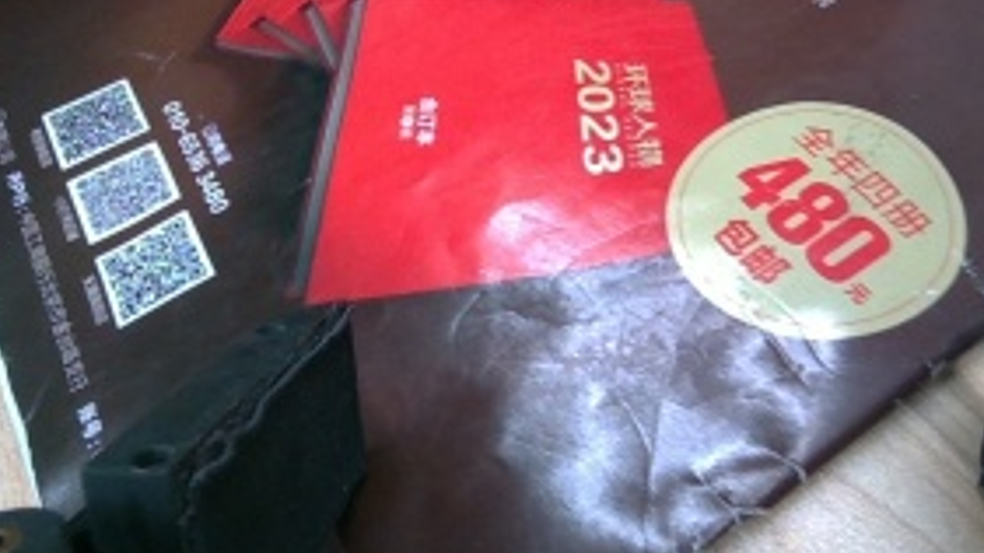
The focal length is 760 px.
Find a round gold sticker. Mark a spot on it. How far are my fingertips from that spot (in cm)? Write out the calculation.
Where the fingertips would meet: at (664, 334), depth ≈ 11.2 cm
Round gold sticker: at (814, 201), depth ≈ 11.5 cm
Ahead = object depth − fingertip depth = 11.5 − 11.2 = 0.3 cm
Right of the fingertips ≈ 2.3 cm
Down from the fingertips ≈ -2.0 cm
Straight-line distance = √(ahead² + right² + down²) = √(0.3² + 2.3² + (-2.0)²) = 3.1 cm
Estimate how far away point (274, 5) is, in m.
0.15
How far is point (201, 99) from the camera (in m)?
0.14
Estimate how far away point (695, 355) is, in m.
0.10
